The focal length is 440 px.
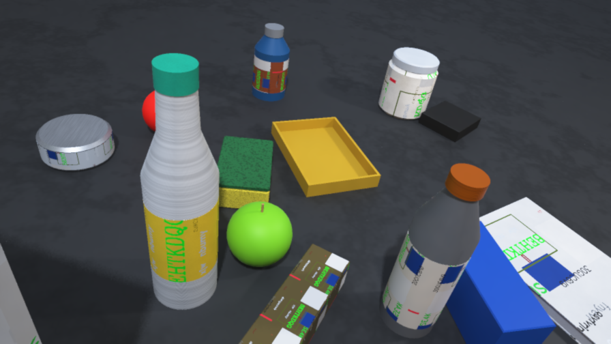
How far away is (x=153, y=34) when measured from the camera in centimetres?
89.3

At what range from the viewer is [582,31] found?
1363mm

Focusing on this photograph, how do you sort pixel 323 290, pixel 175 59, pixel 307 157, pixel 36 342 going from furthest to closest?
1. pixel 307 157
2. pixel 323 290
3. pixel 175 59
4. pixel 36 342

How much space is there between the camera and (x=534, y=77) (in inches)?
39.18

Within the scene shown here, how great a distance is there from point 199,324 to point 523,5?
159.1 cm

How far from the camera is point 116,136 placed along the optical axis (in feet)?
1.976

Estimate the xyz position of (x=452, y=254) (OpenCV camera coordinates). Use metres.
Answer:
(0.116, 0.065, 0.344)

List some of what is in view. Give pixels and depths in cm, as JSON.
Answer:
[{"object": "can", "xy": [75, 142], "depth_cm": 52.4}, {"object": "tray", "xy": [324, 156], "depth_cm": 62.7}, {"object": "box", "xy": [449, 121], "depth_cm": 72.7}, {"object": "bottle", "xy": [271, 64], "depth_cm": 69.9}]

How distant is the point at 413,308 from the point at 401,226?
159mm

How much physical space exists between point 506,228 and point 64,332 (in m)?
0.486

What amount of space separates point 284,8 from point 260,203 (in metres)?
0.830

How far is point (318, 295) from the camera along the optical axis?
0.395m

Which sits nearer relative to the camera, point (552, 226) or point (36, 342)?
point (36, 342)

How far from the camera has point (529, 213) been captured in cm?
56.8

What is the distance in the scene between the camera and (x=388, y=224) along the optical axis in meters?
0.537

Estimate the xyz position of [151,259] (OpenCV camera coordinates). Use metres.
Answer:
(-0.135, 0.076, 0.382)

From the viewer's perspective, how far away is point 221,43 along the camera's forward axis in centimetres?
90.5

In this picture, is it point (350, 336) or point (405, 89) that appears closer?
point (350, 336)
